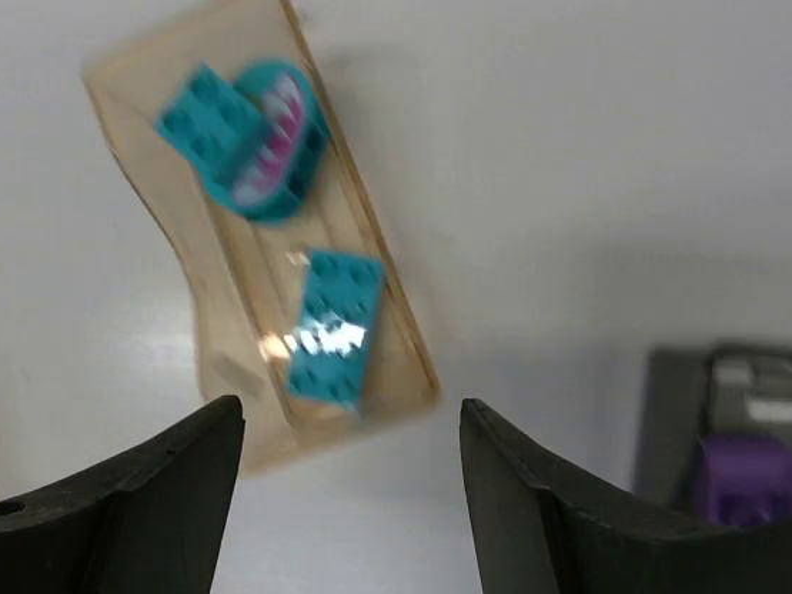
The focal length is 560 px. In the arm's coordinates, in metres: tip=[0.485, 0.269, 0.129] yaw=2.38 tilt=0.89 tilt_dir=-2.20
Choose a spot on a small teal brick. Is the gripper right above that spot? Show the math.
Small teal brick: pixel (344, 284)
Going straight down, the gripper lands at: (397, 383)
Error right in the image ≈ -0.020 m
Error up in the image ≈ 0.042 m
Image right, in the arm's axes = (cos(yaw), sin(yaw)) = (cos(2.38), sin(2.38)) = (-0.724, 0.690)
Image up, in the arm's axes = (-sin(yaw), cos(yaw)) = (-0.690, -0.724)
Move = error right × image right + error up × image up = -0.020 × (-0.724, 0.690) + 0.042 × (-0.690, -0.724) = (-0.014, -0.044) m
Target = tip + move = (0.485, 0.269) + (-0.014, -0.044) = (0.471, 0.225) m
Length of the move = √((-0.014)² + (-0.044)²) = 0.046 m
Lined up (within 0.02 m)? 0.046 ≥ 0.02, so no
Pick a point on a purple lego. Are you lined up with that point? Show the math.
Purple lego: pixel (749, 481)
Going straight down, the gripper lands at: (397, 383)
Error right in the image ≈ 0.138 m
Error up in the image ≈ -0.034 m
Image right, in the arm's axes = (cos(yaw), sin(yaw)) = (cos(2.38), sin(2.38)) = (-0.724, 0.690)
Image up, in the arm's axes = (-sin(yaw), cos(yaw)) = (-0.690, -0.724)
Move = error right × image right + error up × image up = 0.138 × (-0.724, 0.690) + (-0.034) × (-0.690, -0.724) = (-0.076, 0.120) m
Target = tip + move = (0.485, 0.269) + (-0.076, 0.120) = (0.409, 0.389) m
Length of the move = √((-0.076)² + 0.120²) = 0.142 m
Lined up (within 0.02 m)? 0.142 ≥ 0.02, so no
